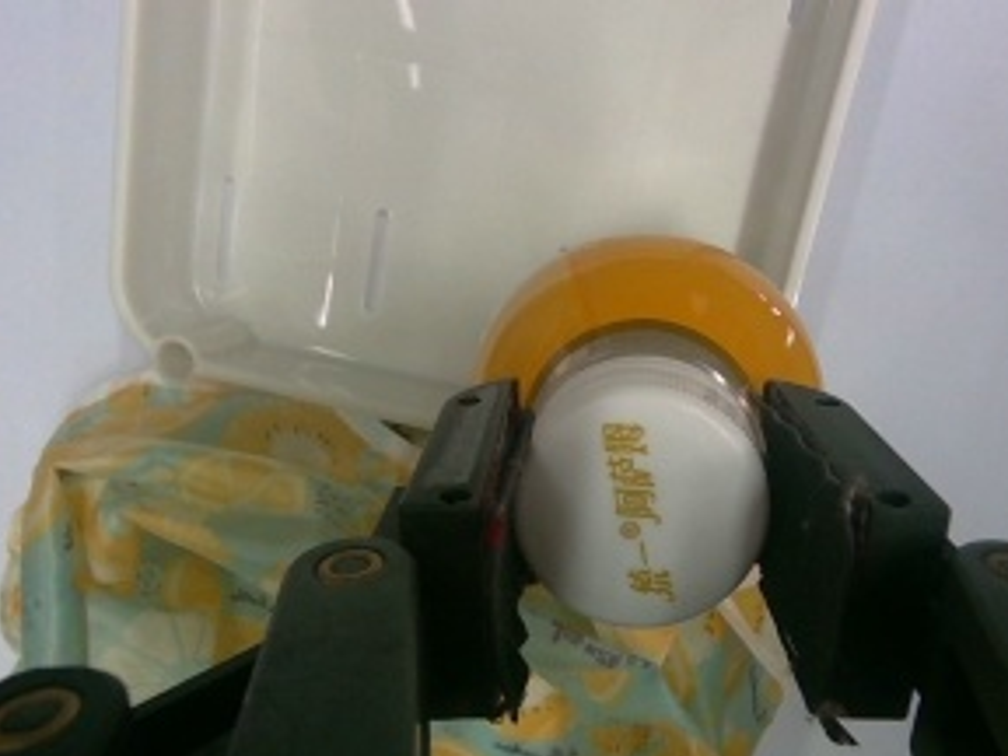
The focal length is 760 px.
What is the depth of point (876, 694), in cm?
8.1
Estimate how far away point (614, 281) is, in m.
0.13
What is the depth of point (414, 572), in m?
0.07
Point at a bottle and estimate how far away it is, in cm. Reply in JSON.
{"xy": [645, 337], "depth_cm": 11.5}
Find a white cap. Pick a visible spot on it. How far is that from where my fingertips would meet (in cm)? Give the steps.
Where the fingertips would meet: at (635, 471), depth ≈ 11.4 cm
White cap: at (638, 505), depth ≈ 9.2 cm
Forward = object depth − fingertip depth = 9.2 − 11.4 = -2.2 cm
Right of the fingertips ≈ -0.1 cm
Down from the fingertips ≈ 0.3 cm
Straight-line distance = √(forward² + right² + down²) = √((-2.2)² + (-0.1)² + 0.3²) = 2.2 cm
